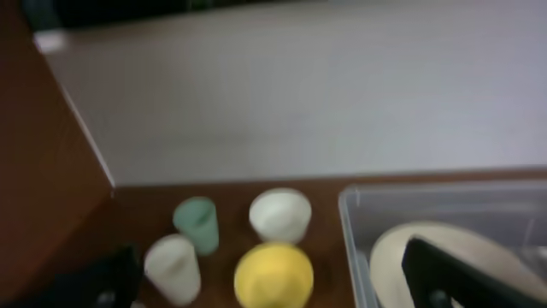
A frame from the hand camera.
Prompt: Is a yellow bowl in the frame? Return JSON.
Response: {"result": true}

